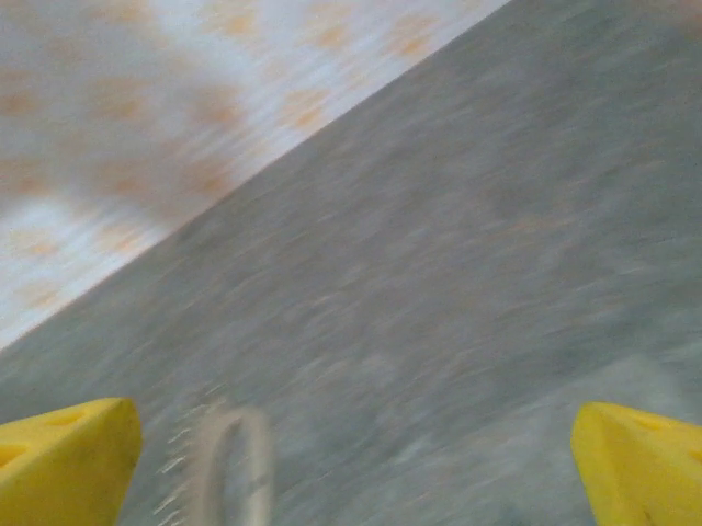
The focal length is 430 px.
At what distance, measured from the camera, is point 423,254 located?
360 mm

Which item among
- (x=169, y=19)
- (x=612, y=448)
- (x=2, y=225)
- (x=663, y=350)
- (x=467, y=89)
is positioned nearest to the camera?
(x=612, y=448)

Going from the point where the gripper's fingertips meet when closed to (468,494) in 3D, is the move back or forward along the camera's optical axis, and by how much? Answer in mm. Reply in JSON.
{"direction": "forward", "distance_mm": 166}

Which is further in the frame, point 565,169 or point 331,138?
point 331,138

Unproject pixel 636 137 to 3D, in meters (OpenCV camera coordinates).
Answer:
(0.216, -0.094, 0.326)

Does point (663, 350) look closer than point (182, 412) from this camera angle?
Yes

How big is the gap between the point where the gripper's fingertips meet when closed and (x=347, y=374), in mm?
251

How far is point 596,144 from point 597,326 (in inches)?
6.04

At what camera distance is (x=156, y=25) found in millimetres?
391

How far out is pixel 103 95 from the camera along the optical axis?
41.9 centimetres

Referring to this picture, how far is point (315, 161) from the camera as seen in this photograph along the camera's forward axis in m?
0.490

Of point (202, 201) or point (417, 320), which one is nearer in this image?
point (417, 320)

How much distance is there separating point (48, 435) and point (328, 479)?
0.869 feet

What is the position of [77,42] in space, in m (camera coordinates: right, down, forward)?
(-0.250, -0.195, 0.381)

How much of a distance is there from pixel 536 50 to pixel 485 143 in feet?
0.390

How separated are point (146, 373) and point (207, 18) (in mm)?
357

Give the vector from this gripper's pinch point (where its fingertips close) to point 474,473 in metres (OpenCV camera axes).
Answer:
(0.073, 0.098, 0.171)

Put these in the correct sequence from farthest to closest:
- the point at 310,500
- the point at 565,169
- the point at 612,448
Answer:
the point at 565,169 → the point at 310,500 → the point at 612,448

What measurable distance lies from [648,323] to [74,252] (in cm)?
60.3

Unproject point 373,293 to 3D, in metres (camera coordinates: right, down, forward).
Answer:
(0.015, 0.029, 0.364)

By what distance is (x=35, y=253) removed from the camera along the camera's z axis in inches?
20.46

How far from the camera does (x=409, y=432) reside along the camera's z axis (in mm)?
294

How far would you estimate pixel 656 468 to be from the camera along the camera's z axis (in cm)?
6.9

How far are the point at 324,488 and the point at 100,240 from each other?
422 mm

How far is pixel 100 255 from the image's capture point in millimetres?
551

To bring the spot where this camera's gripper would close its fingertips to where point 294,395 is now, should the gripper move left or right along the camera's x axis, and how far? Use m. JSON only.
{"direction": "left", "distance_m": 0.050}

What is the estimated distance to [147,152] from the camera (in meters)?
0.474
